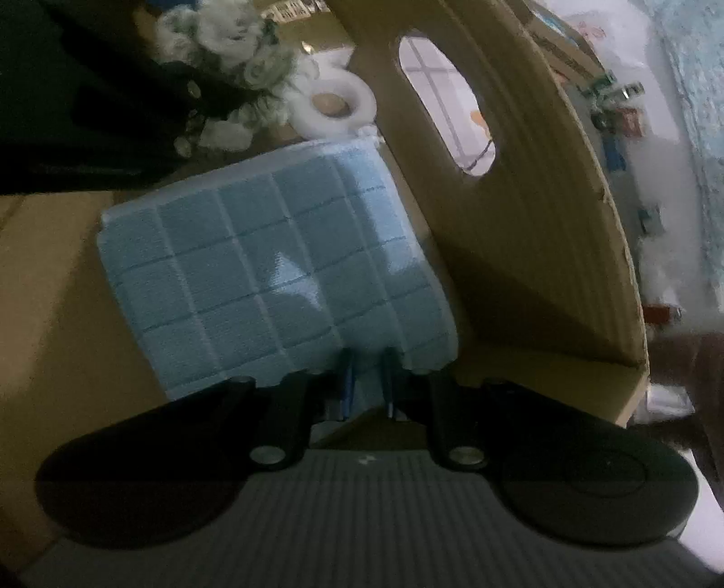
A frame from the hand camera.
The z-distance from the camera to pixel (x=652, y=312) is 1.050 m.
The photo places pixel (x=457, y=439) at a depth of 0.061 m.
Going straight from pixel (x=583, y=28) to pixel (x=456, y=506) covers 1.626 m.
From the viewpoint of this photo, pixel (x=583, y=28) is 0.880 m away.
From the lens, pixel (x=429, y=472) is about 0.053 m away.
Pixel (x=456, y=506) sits 0.044 m from the camera.
